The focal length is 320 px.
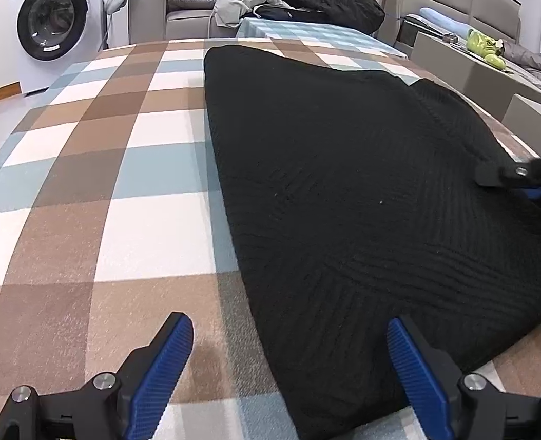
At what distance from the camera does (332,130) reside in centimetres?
26.2

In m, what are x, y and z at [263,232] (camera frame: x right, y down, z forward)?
(-0.004, 0.007, 0.176)

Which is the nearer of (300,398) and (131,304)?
(300,398)

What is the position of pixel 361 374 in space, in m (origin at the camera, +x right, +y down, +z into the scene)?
(0.039, 0.066, 0.119)

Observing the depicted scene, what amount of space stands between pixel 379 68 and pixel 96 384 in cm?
62.3

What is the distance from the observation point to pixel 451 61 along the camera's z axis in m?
0.838

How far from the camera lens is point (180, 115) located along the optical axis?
0.961 ft

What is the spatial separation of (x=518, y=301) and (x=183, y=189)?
23.5cm

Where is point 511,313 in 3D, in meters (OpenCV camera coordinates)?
(0.143, 0.055, 0.141)

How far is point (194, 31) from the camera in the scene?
1.512m

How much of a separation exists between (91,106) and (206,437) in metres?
0.353

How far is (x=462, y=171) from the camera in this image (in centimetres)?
24.1

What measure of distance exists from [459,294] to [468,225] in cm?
6.6

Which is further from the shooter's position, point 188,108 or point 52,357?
point 188,108

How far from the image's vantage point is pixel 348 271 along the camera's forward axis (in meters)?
0.160

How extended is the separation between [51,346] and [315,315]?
13.3cm

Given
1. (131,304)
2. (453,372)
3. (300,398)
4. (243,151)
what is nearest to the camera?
(453,372)

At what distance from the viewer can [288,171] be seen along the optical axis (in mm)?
217

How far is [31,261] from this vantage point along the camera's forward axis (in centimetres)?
15.2

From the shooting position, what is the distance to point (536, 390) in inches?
4.56

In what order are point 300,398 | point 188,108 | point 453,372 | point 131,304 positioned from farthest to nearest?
point 188,108
point 131,304
point 300,398
point 453,372

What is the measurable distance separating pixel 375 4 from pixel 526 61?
1.912m

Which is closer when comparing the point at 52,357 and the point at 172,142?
the point at 52,357
